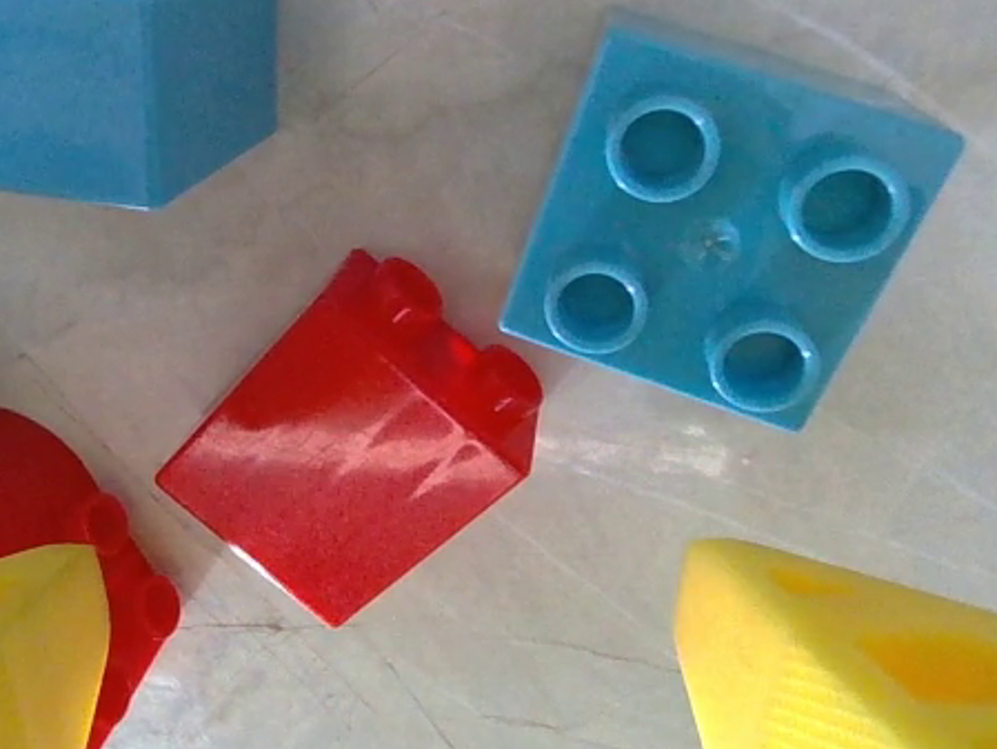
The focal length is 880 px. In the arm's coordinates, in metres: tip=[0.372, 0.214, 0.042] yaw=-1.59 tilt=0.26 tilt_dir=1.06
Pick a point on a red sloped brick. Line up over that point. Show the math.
Red sloped brick: at (351, 445)
Spot straight below the gripper: (411, 514)
Offset right in the picture ≈ -0.007 m
Offset up in the picture ≈ 0.009 m
Picture right, in the arm's axes = (cos(yaw), sin(yaw)) = (cos(-1.59), sin(-1.59)) = (-0.019, -1.000)
Picture up, in the arm's axes = (-sin(yaw), cos(yaw)) = (1.000, -0.019)
Move = offset right · picture right + offset up · picture up = -0.007 · (-0.019, -1.000) + 0.009 · (1.000, -0.019) = (0.009, 0.007) m
Target = tip + move = (0.372, 0.214) + (0.009, 0.007) = (0.381, 0.221) m
Length of the move = √(0.009² + 0.007²) = 0.011 m
Lined up before the move (within 0.02 m)? 0.011 < 0.02, so yes
